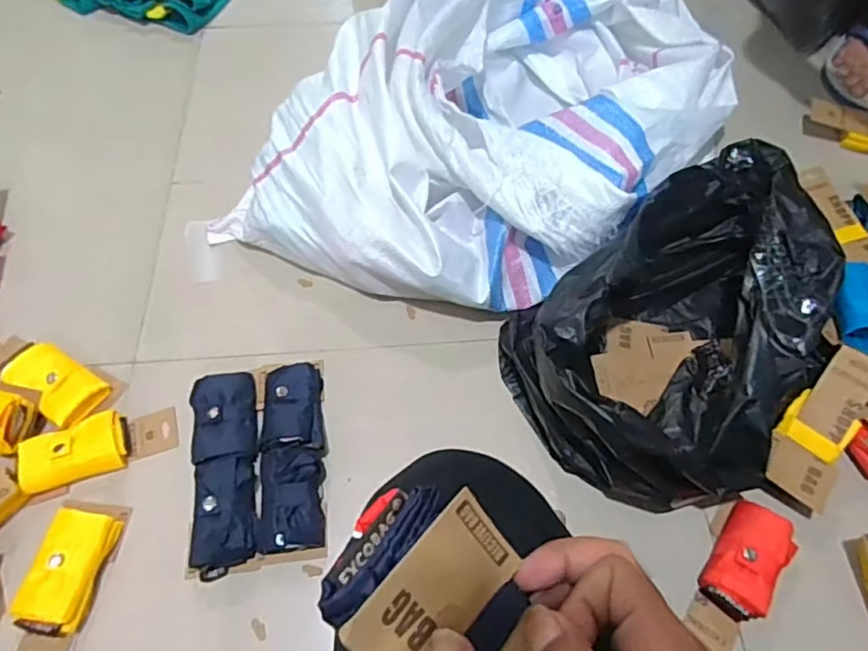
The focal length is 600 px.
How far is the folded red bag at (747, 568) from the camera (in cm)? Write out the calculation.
Edges: (774, 511), (725, 613)
Real span ≈ 10.7 cm
Span in pixels = sqrt((774 - 725)^2 + (613 - 511)^2) = 113 px
Depth = focal length * real span / span in pixels = 600 * 10.7 / 113 = 56.8 cm
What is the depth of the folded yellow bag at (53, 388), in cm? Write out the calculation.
Edges: (17, 353), (92, 412)
Real span ≈ 10.4 cm
Span in pixels = sqrt((92 - 17)^2 + (412 - 353)^2) = 95 px
Depth = focal length * real span / span in pixels = 600 * 10.4 / 95 = 65.7 cm
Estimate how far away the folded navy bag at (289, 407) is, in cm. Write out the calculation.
Edges: (294, 363), (294, 444)
Real span ≈ 8.6 cm
Span in pixels = 444 - 363 = 81 px
Depth = focal length * real span / span in pixels = 600 * 8.6 / 81 = 63.7 cm
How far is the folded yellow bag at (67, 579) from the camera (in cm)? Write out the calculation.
Edges: (93, 509), (38, 633)
Real span ≈ 12.6 cm
Span in pixels = sqrt((93 - 38)^2 + (633 - 509)^2) = 136 px
Depth = focal length * real span / span in pixels = 600 * 12.6 / 136 = 55.6 cm
